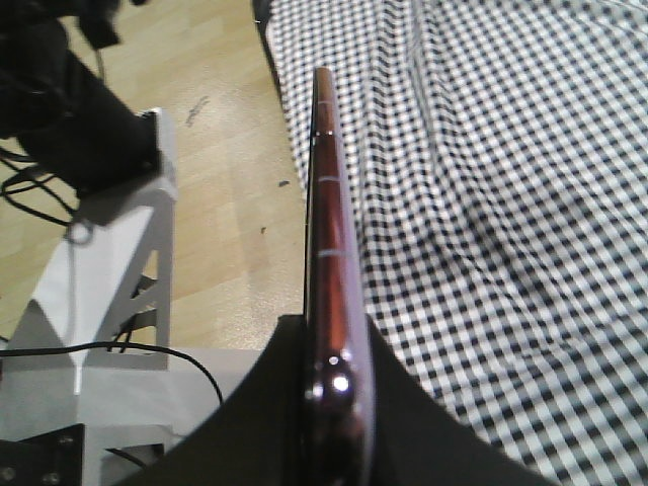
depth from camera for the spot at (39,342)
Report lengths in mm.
481 millimetres
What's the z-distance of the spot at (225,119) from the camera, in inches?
65.4 inches
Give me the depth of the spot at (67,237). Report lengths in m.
0.502 metres
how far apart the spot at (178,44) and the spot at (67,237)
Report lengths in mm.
1640 millimetres
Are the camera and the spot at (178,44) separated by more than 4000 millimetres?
no
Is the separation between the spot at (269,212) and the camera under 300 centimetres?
yes
